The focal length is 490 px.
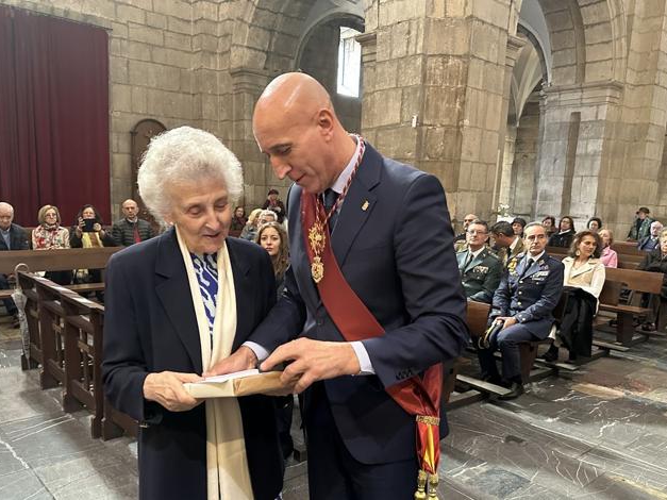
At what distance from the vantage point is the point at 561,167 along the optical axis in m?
9.48

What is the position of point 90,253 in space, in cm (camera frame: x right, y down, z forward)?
(-267, 4, 540)

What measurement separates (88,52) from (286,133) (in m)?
8.74

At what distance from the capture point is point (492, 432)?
3.15 metres

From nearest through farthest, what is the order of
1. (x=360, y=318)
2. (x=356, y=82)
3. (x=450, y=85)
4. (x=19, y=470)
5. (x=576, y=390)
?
(x=360, y=318), (x=19, y=470), (x=576, y=390), (x=450, y=85), (x=356, y=82)

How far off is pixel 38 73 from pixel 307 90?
861 cm

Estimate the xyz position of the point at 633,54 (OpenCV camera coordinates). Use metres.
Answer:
(5.52, -3.59, 9.13)

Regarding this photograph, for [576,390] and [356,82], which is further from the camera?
[356,82]

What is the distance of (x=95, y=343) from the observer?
9.15 ft

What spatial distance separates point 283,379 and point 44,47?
29.1ft

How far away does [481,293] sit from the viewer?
431cm

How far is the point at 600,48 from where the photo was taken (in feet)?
29.5

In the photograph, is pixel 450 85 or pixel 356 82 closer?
pixel 450 85

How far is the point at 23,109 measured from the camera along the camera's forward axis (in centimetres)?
771

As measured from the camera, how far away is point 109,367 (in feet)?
3.71

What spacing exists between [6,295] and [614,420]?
526 cm

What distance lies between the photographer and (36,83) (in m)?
7.80

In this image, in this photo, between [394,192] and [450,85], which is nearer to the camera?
[394,192]

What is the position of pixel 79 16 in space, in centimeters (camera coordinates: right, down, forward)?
(-415, -381, 800)

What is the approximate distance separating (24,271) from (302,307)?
3540 mm

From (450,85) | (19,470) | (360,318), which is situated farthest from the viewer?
(450,85)

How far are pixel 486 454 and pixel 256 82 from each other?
796 centimetres

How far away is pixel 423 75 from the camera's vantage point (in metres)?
5.93
